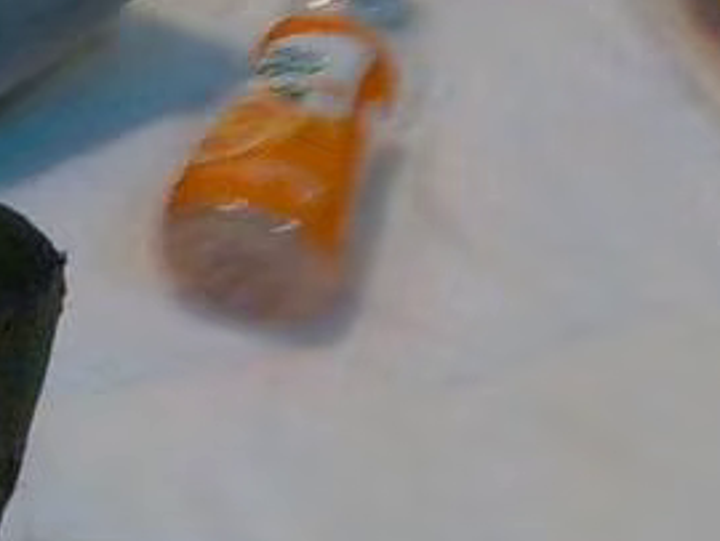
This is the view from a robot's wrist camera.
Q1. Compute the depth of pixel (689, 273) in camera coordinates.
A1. 355 mm

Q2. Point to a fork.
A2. I'd need a view that shows the fork, and this one doesn't.

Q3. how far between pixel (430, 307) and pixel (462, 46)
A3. 142 mm

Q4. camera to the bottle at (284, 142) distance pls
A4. 324 mm

